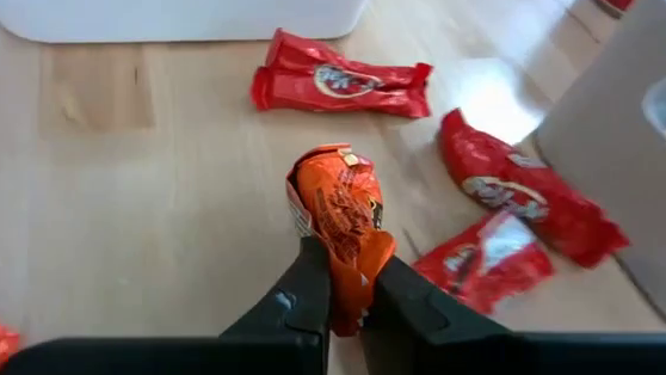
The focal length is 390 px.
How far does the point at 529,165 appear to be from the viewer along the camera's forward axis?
0.562 feet

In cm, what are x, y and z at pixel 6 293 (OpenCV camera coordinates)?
(-9.8, 3.2, 11.1)

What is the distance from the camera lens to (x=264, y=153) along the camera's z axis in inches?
6.46

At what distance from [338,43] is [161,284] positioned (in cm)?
15.9

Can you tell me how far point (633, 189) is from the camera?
16.6 cm

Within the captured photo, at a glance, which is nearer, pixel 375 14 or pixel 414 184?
pixel 414 184

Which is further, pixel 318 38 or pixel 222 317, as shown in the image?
pixel 318 38

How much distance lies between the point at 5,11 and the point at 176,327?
0.147m

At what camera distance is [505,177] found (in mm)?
167

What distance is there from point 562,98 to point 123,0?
20.6 centimetres

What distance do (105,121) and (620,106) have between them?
210 millimetres

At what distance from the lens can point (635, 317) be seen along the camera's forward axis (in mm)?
164

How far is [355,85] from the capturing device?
181 mm

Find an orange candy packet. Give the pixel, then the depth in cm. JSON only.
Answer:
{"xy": [339, 219], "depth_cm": 10.2}

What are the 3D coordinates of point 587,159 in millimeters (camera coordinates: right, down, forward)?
(115, -13, 182)

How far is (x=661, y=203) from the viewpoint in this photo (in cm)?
15.7

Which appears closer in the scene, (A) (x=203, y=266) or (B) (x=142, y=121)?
(A) (x=203, y=266)

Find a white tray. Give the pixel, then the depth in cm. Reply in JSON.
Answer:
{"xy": [171, 7], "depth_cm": 17.0}

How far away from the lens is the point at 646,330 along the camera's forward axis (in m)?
0.162
